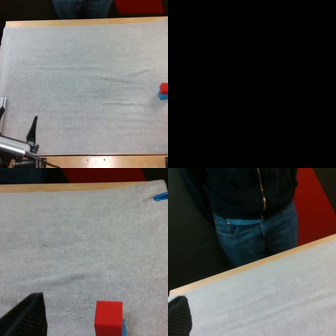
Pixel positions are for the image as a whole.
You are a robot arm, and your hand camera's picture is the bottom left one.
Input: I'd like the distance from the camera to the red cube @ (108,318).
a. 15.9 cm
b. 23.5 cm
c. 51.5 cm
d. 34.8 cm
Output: d
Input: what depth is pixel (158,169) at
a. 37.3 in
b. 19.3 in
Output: a
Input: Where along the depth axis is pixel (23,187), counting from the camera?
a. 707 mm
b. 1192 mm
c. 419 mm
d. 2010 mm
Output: a
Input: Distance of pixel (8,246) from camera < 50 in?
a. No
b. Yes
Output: b
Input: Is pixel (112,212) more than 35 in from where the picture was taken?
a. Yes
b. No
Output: b
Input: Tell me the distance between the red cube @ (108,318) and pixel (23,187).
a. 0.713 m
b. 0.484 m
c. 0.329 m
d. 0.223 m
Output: b
